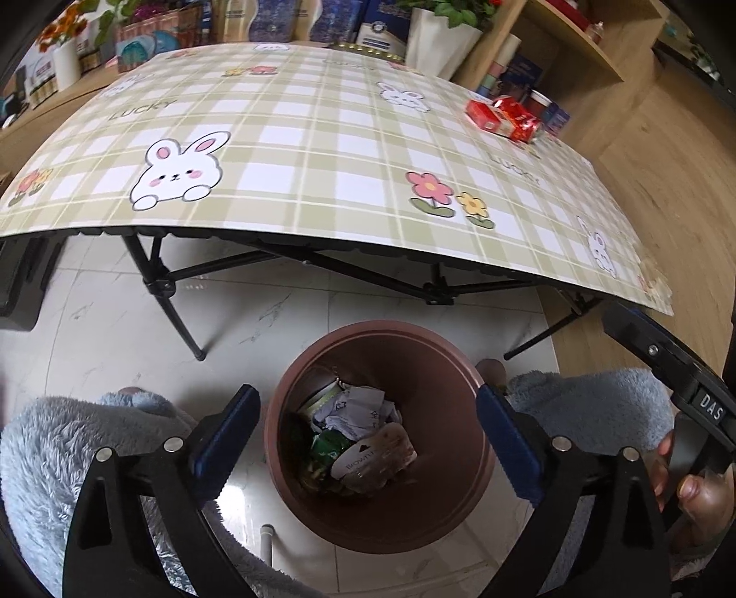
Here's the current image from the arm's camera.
<question>Is the bin seen at (442, 488) farther from the camera than pixel (227, 399)? Return a boolean.</question>
<answer>false</answer>
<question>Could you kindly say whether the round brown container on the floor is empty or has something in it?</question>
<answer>It has some rubbish in it.</answer>
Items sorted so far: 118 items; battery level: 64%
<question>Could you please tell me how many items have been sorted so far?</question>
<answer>So far, 118 items have been sorted.</answer>
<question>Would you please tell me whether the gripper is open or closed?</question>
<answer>The gripper is open.</answer>
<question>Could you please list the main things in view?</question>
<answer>Table, bin with rubbish, potted plants, shelves, gripper</answer>
<question>Pixel (278, 290) is how far from the camera, in centimetres?</question>
<answer>Looking through the camera, pixel (278, 290) is about 67.7 centimeters away.</answer>
